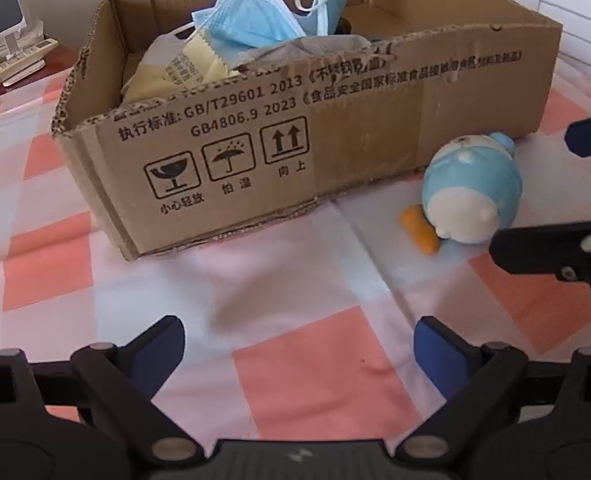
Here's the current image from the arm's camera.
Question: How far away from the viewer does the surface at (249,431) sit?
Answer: 14 cm

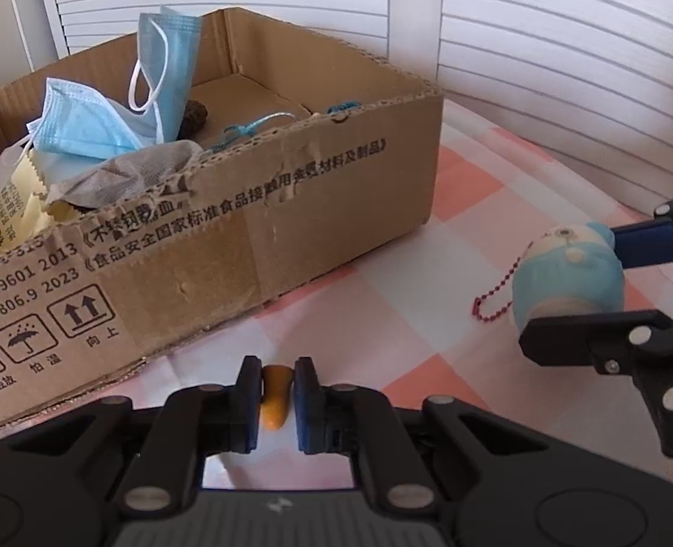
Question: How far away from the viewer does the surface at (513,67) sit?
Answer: 34 cm

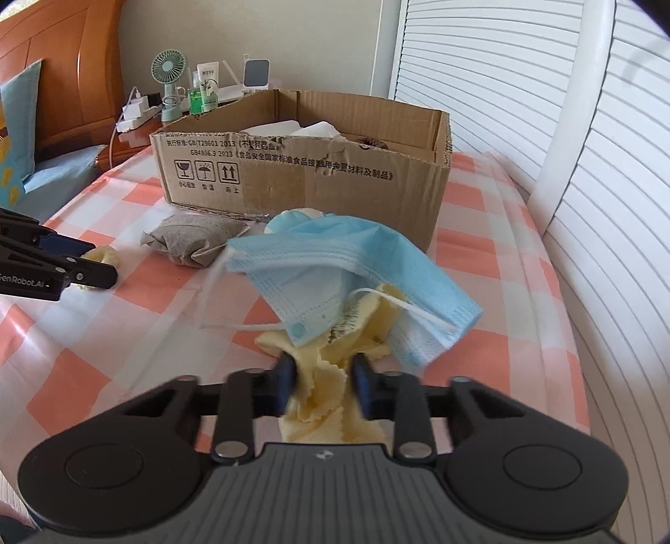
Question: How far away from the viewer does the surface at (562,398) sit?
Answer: 15 cm

